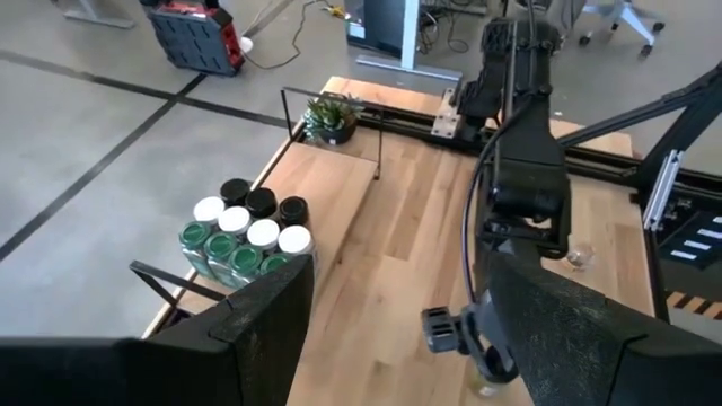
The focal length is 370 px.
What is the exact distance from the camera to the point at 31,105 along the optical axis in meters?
2.27

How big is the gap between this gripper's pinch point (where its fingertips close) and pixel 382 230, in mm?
593

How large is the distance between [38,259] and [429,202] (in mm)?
1775

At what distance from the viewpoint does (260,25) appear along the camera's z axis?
9.720 feet

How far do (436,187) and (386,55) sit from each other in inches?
84.20

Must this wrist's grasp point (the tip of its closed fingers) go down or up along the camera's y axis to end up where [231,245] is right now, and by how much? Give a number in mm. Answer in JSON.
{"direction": "down", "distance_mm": 35}

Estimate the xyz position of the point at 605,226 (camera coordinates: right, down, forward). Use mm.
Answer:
(469, 39, 701)

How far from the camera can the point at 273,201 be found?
549 mm

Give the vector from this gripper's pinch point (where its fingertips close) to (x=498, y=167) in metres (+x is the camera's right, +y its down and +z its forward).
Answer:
(0.112, -0.054, 0.222)

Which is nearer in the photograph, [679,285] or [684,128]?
[684,128]

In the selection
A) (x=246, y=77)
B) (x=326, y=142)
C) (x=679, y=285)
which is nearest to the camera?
(x=326, y=142)

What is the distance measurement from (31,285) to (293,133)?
1.47m

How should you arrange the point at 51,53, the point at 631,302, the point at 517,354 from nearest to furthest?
the point at 517,354
the point at 631,302
the point at 51,53

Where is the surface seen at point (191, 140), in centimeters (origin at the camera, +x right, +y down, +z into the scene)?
(-97.6, -37.3, 206.1)

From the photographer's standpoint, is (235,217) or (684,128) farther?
(684,128)

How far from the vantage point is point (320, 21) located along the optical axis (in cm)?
300.0

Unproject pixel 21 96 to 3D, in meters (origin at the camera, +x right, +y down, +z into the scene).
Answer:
(-2.203, -0.708, 2.333)

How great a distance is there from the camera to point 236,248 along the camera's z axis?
0.50 metres

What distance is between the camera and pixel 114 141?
2056 mm

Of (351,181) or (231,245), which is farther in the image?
(351,181)

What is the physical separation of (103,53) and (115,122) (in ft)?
3.02

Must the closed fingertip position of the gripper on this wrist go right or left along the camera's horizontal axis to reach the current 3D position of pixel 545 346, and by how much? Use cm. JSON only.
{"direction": "right", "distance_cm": 2.9}

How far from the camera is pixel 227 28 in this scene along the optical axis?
2341 millimetres

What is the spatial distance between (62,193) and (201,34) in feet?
4.08

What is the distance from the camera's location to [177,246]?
1614 mm

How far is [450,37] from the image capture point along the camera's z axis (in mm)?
2761

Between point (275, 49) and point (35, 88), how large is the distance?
1.60 meters
